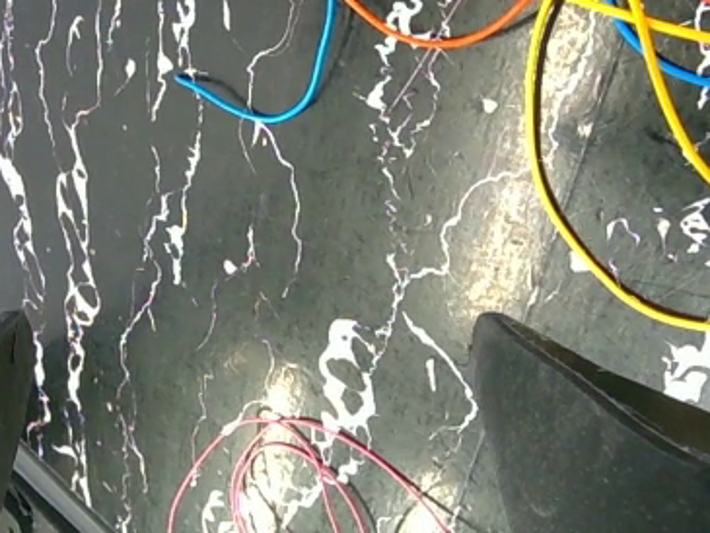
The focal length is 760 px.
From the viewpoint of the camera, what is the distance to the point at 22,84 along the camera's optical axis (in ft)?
1.14

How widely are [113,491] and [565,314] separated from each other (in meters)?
0.28

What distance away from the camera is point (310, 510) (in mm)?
309

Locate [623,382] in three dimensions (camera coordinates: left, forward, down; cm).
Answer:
(-3.6, 11.1, 1.6)

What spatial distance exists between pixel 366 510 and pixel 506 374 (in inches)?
6.83

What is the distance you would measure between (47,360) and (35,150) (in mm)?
120

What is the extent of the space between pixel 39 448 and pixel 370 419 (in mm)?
260

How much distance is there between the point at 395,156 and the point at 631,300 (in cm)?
7.8

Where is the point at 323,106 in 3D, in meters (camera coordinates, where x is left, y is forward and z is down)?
(0.010, 0.247, -0.052)

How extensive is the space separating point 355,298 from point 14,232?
0.22 m

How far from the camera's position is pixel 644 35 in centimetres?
15.7

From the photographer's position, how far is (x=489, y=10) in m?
0.21

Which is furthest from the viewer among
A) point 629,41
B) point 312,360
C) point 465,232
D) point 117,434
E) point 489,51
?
point 117,434

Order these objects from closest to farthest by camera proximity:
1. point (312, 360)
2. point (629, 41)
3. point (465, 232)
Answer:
point (629, 41) < point (465, 232) < point (312, 360)

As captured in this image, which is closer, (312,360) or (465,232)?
(465,232)

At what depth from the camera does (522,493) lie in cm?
12.7

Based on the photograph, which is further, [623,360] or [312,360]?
[312,360]

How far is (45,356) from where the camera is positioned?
0.40 metres

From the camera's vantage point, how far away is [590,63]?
0.641ft

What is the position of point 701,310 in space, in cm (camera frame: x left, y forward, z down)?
(-8.4, 19.9, 1.0)

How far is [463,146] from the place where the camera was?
0.730ft

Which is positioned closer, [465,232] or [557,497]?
[557,497]

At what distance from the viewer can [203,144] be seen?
285mm
